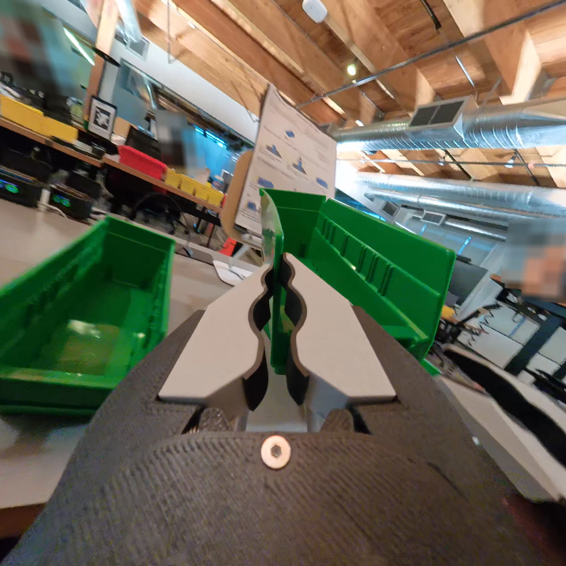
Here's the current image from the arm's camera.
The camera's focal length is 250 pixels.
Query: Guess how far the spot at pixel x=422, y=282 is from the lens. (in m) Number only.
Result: 0.162
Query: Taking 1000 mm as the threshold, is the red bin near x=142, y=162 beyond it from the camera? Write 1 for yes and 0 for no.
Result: 1
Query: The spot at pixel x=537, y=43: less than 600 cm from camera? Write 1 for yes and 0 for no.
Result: 1
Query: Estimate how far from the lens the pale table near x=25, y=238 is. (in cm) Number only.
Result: 40.6
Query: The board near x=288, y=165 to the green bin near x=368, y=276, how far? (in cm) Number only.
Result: 57.4
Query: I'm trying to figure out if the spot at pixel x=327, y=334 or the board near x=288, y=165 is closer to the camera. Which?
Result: spot at pixel x=327, y=334
